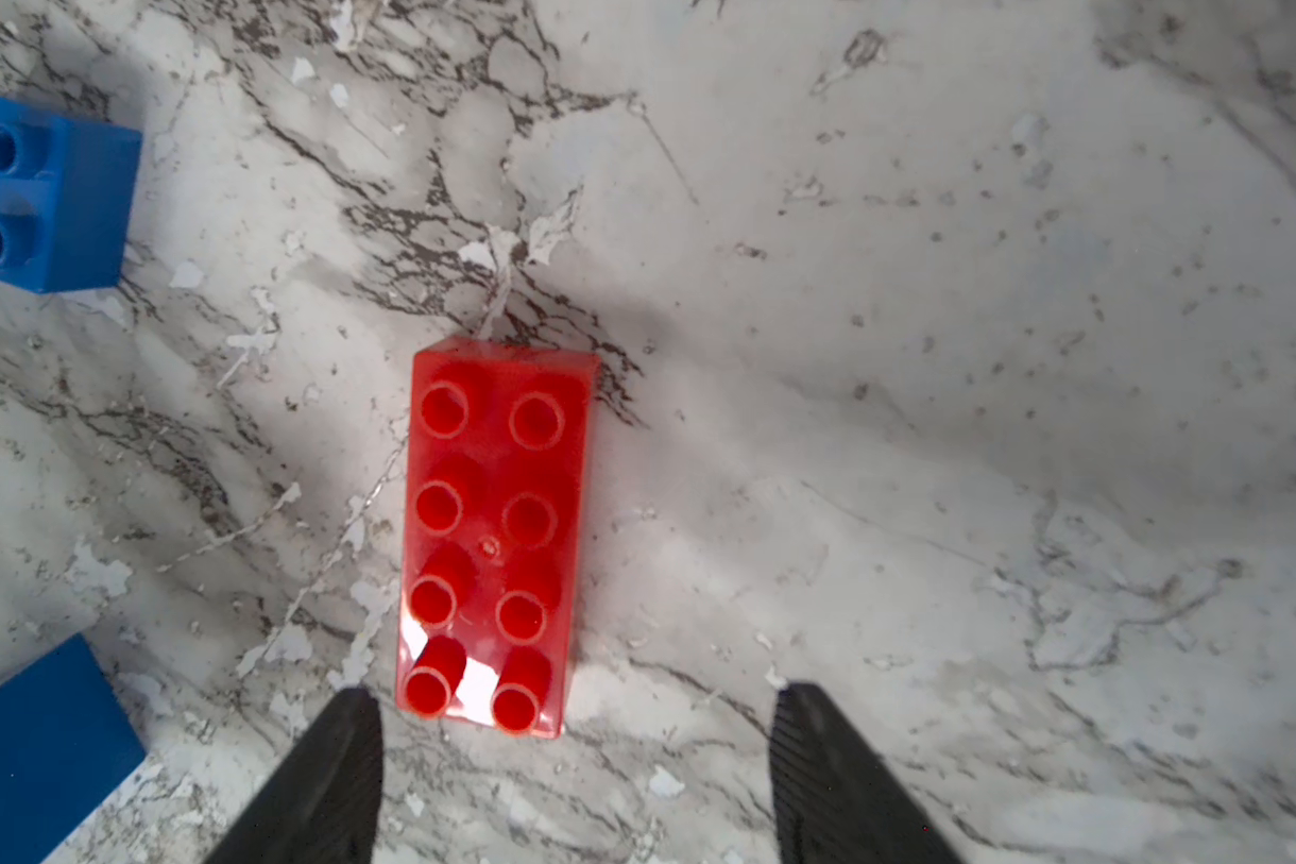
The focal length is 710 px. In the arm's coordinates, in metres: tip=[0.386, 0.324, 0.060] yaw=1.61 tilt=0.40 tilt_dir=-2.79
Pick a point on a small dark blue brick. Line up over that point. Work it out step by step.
Small dark blue brick: at (15, 185)
Spot straight below the gripper: (593, 576)
Gap right in the image ≈ -0.108 m
Gap up in the image ≈ 0.071 m
Image right, in the arm's axes = (cos(yaw), sin(yaw)) = (cos(1.61), sin(1.61)) = (-0.039, 0.999)
Image up, in the arm's axes = (-sin(yaw), cos(yaw)) = (-0.999, -0.039)
Move = gap right * image right + gap up * image up = -0.108 * (-0.039, 0.999) + 0.071 * (-0.999, -0.039) = (-0.067, -0.111) m
Target = tip + move = (0.386, 0.324) + (-0.067, -0.111) = (0.319, 0.213) m
Length of the move = sqrt((-0.067)^2 + (-0.111)^2) = 0.130 m
Already lined up (within 0.02 m)? 0.130 >= 0.02, so no
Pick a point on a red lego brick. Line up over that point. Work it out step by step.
Red lego brick: at (491, 531)
Spot straight below the gripper: (593, 576)
Gap right in the image ≈ -0.016 m
Gap up in the image ≈ 0.015 m
Image right, in the arm's axes = (cos(yaw), sin(yaw)) = (cos(1.61), sin(1.61)) = (-0.039, 0.999)
Image up, in the arm's axes = (-sin(yaw), cos(yaw)) = (-0.999, -0.039)
Move = gap right * image right + gap up * image up = -0.016 * (-0.039, 0.999) + 0.015 * (-0.999, -0.039) = (-0.014, -0.017) m
Target = tip + move = (0.386, 0.324) + (-0.014, -0.017) = (0.372, 0.307) m
Length of the move = sqrt((-0.014)^2 + (-0.017)^2) = 0.022 m
Already lined up (within 0.02 m)? 0.022 >= 0.02, so no
